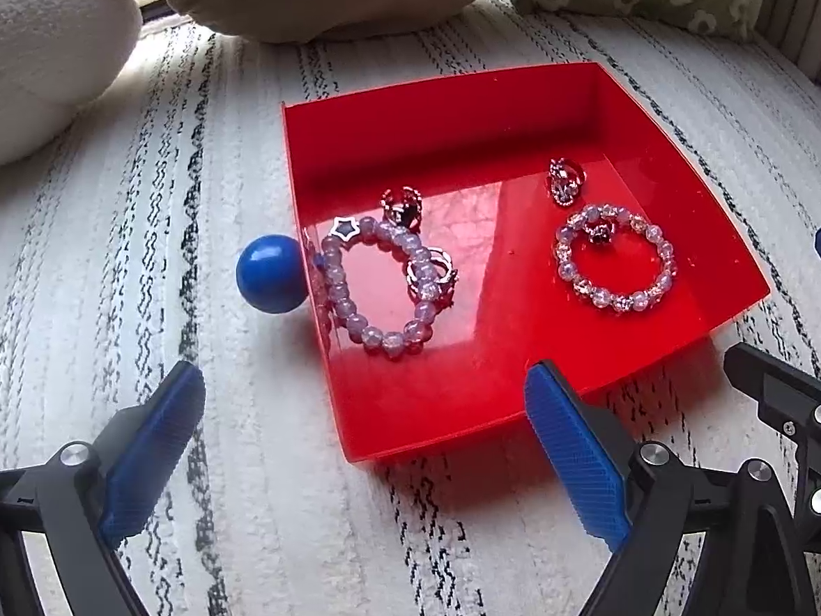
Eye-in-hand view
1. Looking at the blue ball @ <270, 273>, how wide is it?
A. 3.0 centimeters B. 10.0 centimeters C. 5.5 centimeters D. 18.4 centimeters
A.
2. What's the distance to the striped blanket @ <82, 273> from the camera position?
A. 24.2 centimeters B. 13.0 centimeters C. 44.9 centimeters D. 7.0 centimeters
A.
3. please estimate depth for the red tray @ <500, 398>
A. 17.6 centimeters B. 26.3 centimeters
A.
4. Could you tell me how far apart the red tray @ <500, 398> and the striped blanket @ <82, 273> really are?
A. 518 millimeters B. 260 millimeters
B.
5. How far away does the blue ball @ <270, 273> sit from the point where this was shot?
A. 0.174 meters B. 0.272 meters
A.
